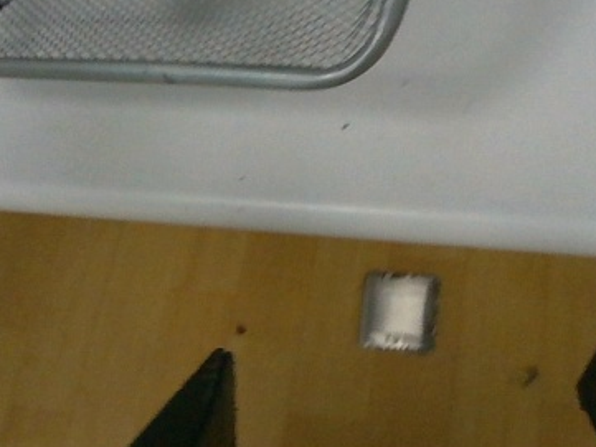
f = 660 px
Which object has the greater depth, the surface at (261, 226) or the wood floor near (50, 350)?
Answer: the wood floor near (50, 350)
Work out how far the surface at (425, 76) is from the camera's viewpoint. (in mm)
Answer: 277 millimetres
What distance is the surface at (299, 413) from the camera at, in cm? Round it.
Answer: 103 centimetres
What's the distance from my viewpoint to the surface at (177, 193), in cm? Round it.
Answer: 29 centimetres
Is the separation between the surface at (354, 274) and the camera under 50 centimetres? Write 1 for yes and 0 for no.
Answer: 0
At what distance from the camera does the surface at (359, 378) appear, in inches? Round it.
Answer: 40 inches
